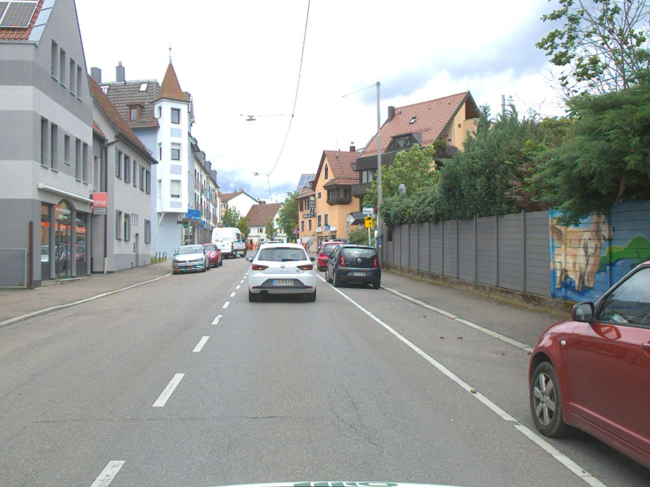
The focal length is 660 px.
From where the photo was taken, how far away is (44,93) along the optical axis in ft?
76.3

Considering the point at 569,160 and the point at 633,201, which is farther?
the point at 633,201

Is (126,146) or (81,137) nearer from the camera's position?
(81,137)

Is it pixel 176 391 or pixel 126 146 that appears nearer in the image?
pixel 176 391

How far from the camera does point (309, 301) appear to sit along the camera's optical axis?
1676 cm

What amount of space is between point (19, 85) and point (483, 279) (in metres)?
16.5

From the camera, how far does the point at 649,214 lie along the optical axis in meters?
10.7

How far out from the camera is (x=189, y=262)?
3415 cm

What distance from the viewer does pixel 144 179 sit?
41.7m

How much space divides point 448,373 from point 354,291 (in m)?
13.2

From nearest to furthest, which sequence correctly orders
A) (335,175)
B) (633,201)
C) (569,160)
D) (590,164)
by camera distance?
(590,164)
(569,160)
(633,201)
(335,175)

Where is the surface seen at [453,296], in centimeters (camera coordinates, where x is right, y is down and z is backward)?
(356, 142, -1836)

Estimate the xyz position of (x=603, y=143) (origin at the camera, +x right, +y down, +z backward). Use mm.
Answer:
(3448, -1192, -8206)

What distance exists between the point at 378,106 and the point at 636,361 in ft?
101

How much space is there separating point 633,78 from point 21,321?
1250 centimetres

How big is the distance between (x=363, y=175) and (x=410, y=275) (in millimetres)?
43295

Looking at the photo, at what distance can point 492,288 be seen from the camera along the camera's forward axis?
17.8 metres

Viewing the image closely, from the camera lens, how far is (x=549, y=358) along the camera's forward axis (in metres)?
5.78

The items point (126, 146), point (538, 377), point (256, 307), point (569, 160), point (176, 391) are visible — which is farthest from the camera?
point (126, 146)

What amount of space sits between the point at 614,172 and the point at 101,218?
1144 inches

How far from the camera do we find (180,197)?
187ft

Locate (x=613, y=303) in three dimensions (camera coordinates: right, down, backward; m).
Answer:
(2.11, 0.42, -4.86)

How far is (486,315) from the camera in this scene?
14.1 metres
